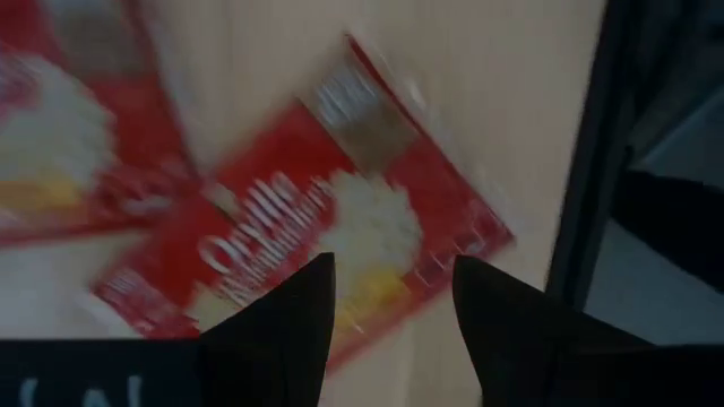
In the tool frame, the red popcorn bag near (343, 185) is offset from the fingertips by 1.9 cm left, 1.3 cm up and 4.4 cm forward.
